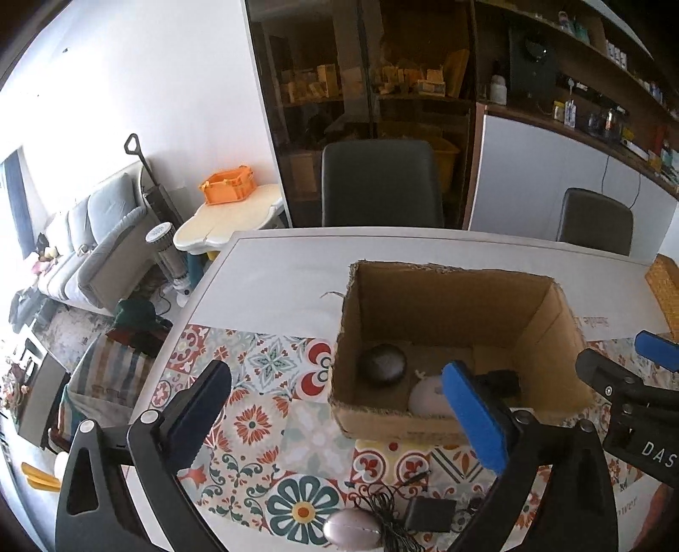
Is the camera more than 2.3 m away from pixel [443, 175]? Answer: no
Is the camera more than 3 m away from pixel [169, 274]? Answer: no
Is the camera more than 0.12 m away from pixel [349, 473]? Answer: yes
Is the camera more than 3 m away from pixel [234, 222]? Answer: no
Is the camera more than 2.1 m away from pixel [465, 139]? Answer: no
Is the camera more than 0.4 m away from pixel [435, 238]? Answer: yes
